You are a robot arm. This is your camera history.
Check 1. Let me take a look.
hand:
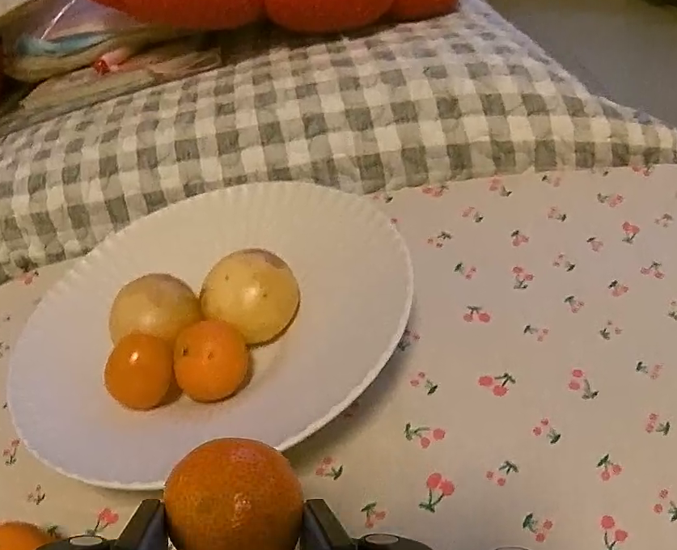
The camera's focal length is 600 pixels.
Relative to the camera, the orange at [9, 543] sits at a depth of 20.7 cm.
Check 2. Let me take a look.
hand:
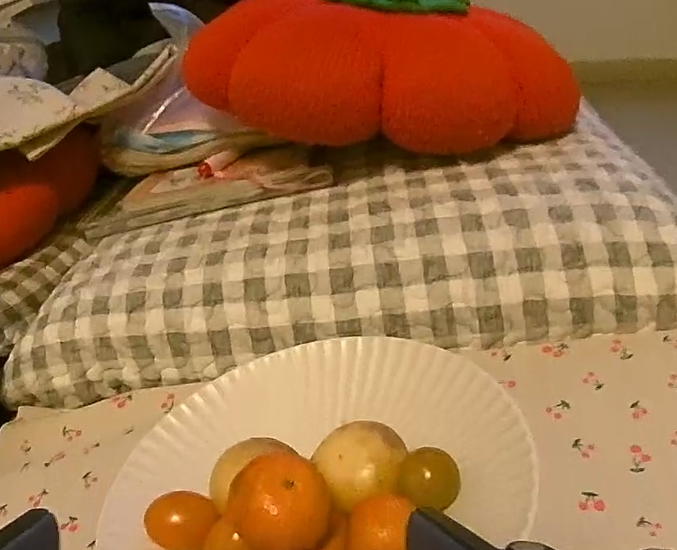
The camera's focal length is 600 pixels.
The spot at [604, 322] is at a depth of 36.2 cm.
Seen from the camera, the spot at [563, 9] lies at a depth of 193.4 cm.
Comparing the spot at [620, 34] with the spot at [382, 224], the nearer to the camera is the spot at [382, 224].
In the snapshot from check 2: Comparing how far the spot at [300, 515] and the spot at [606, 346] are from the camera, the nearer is the spot at [300, 515].
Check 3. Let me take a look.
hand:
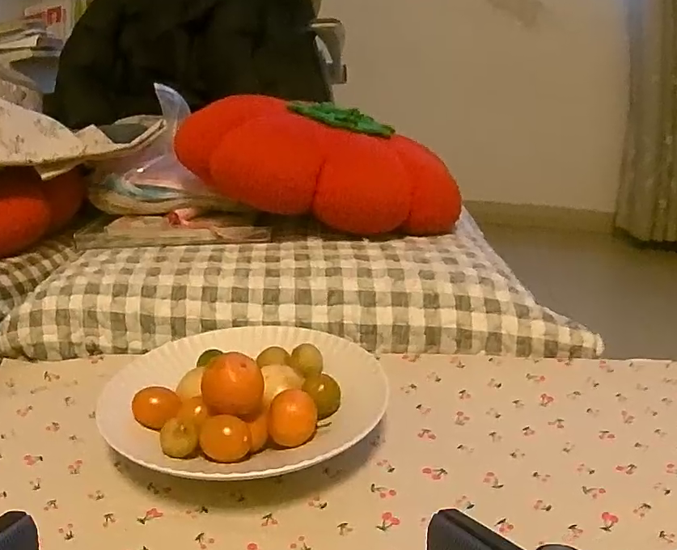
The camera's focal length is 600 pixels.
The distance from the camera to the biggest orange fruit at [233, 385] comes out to 37.7 cm.
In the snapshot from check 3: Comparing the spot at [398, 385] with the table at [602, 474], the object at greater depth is the spot at [398, 385].
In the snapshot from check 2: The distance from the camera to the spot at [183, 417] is 33.2 cm.
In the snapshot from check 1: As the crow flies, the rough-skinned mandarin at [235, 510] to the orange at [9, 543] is 15.6 cm.
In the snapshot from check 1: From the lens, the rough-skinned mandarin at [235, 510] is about 12.1 cm away.
